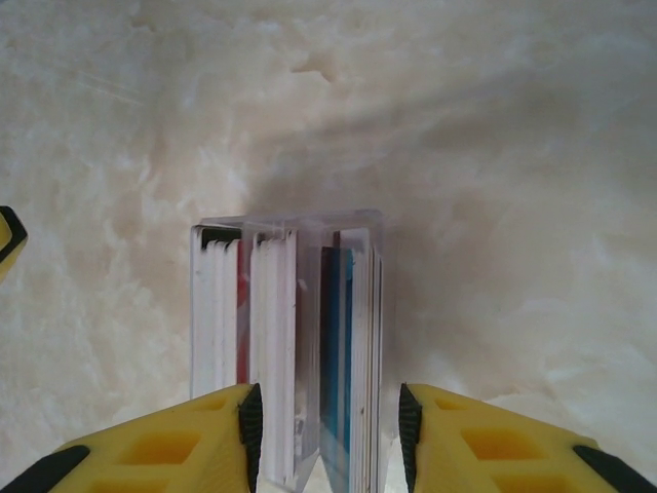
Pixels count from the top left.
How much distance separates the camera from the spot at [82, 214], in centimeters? Around 32.4 centimeters.
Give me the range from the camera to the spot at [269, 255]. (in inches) Around 5.5 inches.
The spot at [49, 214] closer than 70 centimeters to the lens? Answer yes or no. Yes.
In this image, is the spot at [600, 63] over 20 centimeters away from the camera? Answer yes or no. No.
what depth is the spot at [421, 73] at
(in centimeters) Around 17.8 centimeters.
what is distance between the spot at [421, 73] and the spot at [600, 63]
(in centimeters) Around 6.7 centimeters.
